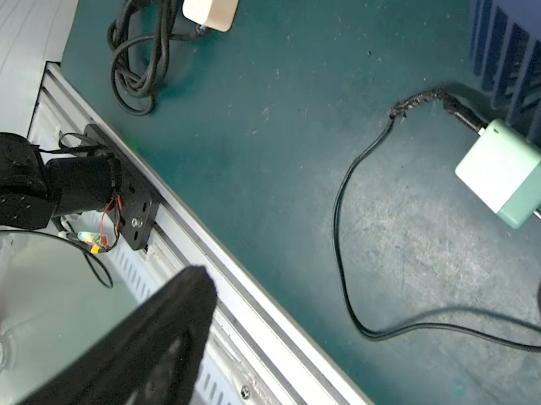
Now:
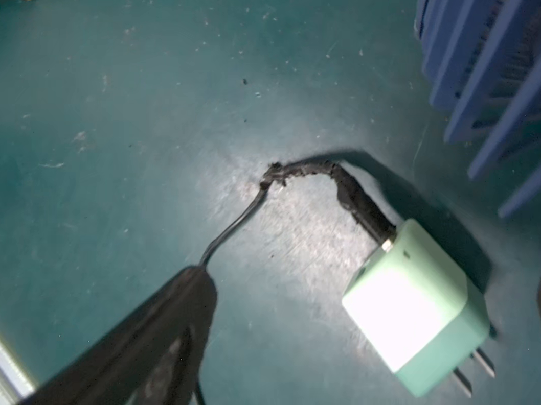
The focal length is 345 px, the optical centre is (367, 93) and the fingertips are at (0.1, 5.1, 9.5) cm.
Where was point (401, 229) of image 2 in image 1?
[490, 123]
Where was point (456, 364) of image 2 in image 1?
[539, 202]
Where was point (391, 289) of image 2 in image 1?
[488, 156]
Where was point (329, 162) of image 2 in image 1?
[434, 90]
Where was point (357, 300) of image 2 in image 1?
[465, 167]
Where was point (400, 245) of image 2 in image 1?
[489, 127]
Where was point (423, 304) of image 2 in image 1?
[510, 164]
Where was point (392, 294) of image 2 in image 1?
[489, 159]
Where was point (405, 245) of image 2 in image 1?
[493, 126]
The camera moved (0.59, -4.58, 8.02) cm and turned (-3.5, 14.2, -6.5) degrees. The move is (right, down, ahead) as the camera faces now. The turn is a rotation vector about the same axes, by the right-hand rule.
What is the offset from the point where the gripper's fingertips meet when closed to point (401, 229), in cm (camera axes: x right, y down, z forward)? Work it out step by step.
Match in image 1: (490, 123)
Lens distortion: small
Without the rotation = (490, 123) rotated by (3.5, -14.2, 6.5) degrees = (397, 109)
Parallax in y = 109 - 229 = -120 px
Pixels from centre = 109 - 93 = 16 px
Depth = (focal length · move down - pixels from centre · move ahead) / parallax = (345 · (-4.58) - 16 · 8.02) / (-120) = (-1580.1 - 128.32) / (-120) = -1708.42 / (-120) = 14.2 cm
Right of the camera ≈ 1.4 cm
Down from the camera ≈ 5.2 cm
Offset = (right, down, depth) - fingertips = (1.4, 5.2, 14.2) - (0.1, 5.1, 9.5) = (1.3, 0.1, 4.7) cm
Is that point where the fingertips would close? no
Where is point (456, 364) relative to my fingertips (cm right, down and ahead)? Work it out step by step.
Match in image 1: (539, 202)
Lens distortion: small
Without the rotation = (539, 202) rotated by (3.5, -14.2, 6.5) degrees = (430, 184)
Parallax in y = 184 - 364 = -180 px
Pixels from centre = 184 - 93 = 91 px
Depth = (focal length · move down - pixels from centre · move ahead) / parallax = (345 · (-4.58) - 91 · 8.02) / (-180) = (-1580.1 - 729.82) / (-180) = -2309.92 / (-180) = 12.8 cm
Right of the camera ≈ 3.3 cm
Down from the camera ≈ 9.4 cm
Offset = (right, down, depth) - fingertips = (3.3, 9.4, 12.8) - (0.1, 5.1, 9.5) = (3.2, 4.3, 3.3) cm
Is that point where the fingertips would close? no
